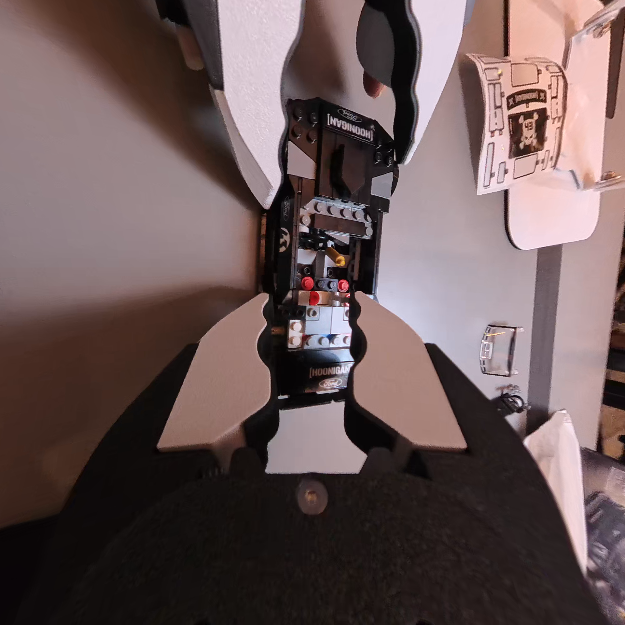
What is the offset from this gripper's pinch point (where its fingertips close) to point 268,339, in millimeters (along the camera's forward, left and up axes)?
(-38, 18, -19)

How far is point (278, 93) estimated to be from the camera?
0.10 m

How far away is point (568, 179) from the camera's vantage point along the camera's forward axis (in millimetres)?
270

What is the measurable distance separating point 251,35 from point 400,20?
2.42 inches

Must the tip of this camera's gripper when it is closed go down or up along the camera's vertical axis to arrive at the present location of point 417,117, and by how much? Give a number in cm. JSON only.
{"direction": "up", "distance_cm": 8.7}

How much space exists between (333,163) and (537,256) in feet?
0.86

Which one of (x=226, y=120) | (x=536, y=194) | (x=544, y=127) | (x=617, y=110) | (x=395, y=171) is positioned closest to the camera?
(x=226, y=120)

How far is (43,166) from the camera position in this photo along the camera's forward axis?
0.365 feet

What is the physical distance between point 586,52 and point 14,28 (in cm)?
43.2

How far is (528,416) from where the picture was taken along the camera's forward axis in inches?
11.80

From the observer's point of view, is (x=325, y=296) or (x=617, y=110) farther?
(x=617, y=110)

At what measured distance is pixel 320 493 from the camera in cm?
5.1

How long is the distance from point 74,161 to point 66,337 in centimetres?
7.9

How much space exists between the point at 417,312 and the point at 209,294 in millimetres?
155

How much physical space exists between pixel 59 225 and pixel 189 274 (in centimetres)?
5.5

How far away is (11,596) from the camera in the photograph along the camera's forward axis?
10.8 cm

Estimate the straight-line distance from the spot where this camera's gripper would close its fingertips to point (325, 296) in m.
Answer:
0.008

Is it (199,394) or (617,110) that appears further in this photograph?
(617,110)

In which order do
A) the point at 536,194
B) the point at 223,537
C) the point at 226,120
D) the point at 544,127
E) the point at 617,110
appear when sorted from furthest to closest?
1. the point at 617,110
2. the point at 536,194
3. the point at 544,127
4. the point at 226,120
5. the point at 223,537

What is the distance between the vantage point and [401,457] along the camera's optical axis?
6.4 cm

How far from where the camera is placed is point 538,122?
22.0cm

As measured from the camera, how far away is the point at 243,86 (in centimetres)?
9.2

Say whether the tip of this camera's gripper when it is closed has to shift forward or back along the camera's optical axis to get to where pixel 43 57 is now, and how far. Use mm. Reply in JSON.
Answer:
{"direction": "back", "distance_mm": 37}

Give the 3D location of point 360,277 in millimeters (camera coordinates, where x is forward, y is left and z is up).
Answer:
(160, -29, 22)

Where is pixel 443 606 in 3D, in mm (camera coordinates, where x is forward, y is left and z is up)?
(38, -19, -42)

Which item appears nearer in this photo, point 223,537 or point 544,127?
point 223,537

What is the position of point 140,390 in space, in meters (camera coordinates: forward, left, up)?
(0.135, 0.089, -0.040)
